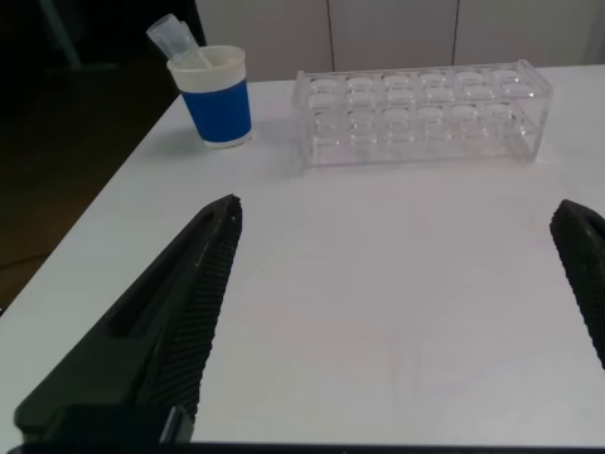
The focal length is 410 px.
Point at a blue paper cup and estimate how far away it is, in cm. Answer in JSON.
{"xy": [212, 87], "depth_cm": 40.7}
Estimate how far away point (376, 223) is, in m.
0.348
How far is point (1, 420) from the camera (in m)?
0.232
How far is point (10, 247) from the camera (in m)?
1.522
